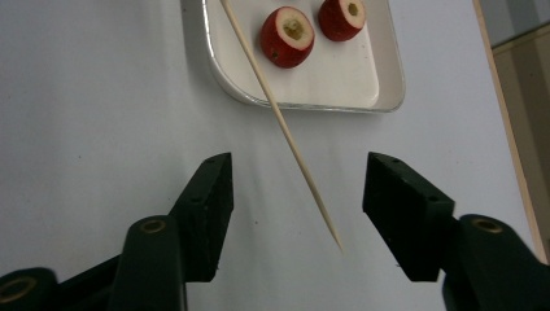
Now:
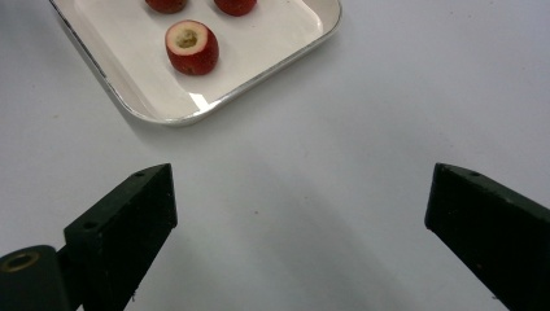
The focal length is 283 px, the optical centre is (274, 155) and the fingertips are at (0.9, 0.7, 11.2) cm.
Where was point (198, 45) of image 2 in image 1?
[300, 43]
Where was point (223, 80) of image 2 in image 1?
[291, 86]
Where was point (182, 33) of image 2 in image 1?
[291, 19]
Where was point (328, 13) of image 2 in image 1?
[389, 94]
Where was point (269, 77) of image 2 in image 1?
[321, 111]
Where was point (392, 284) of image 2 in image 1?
out of view
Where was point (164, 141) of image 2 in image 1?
[212, 101]
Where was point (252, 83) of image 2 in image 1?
[311, 109]
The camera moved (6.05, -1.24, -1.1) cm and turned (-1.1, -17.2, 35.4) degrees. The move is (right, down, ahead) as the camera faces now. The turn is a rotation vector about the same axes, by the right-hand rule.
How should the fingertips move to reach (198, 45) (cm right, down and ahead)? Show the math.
Match in image 1: (300, 43)
Lens distortion: small
Without the rotation = (300, 43) rotated by (1.1, 17.2, -35.4) degrees = (308, 13)
Disparity in x = 308 - 198 = 110 px
Pixels from centre = 308 - 274 = 34 px
Depth = (focal length * move right - pixels from centre * move ahead) / disparity = (283 * 6.05 - 34 * (-1.1)) / 110 = (1712.15 - (-37.4)) / 110 = 1749.55 / 110 = 15.9 cm
Right of the camera = (x - centre x) * depth / focal length = (198 - 274) * 15.9 / 283 = -4.3 cm
Down from the camera = (y - centre y) * depth / focal length = (45 - 155) * 15.9 / 283 = -6.2 cm
Offset = (right, down, depth) - fingertips = (-4.3, -6.2, 15.9) - (0.9, 0.7, 11.2) = (-5.2, -6.9, 4.7) cm
Between the fingers? no
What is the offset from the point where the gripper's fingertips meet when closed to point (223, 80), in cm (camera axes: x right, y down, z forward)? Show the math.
Match in image 1: (291, 86)
Lens distortion: small
Without the rotation = (291, 86) rotated by (1.1, 17.2, -35.4) degrees = (327, 54)
Disparity in x = 327 - 223 = 104 px
Pixels from centre = 327 - 274 = 53 px
Depth = (focal length * move right - pixels from centre * move ahead) / disparity = (283 * 6.05 - 53 * (-1.1)) / 104 = (1712.15 - (-58.3)) / 104 = 1770.45 / 104 = 17.0 cm
Right of the camera = (x - centre x) * depth / focal length = (223 - 274) * 17.0 / 283 = -3.1 cm
Down from the camera = (y - centre y) * depth / focal length = (80 - 155) * 17.0 / 283 = -4.5 cm
Offset = (right, down, depth) - fingertips = (-3.1, -4.5, 17.0) - (0.9, 0.7, 11.2) = (-4.0, -5.2, 5.8) cm
Between the fingers? no
